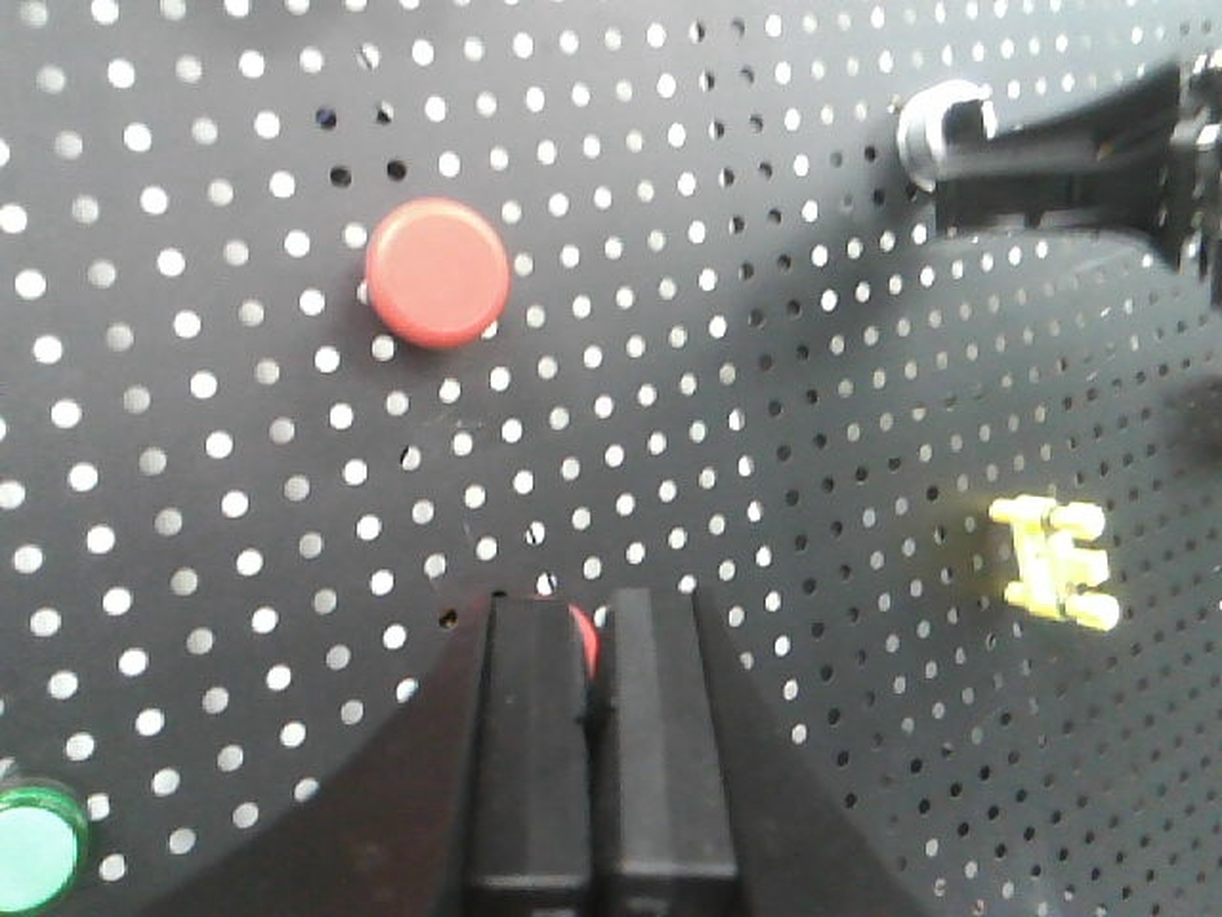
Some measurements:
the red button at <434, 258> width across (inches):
1.5
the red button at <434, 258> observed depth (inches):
9.9
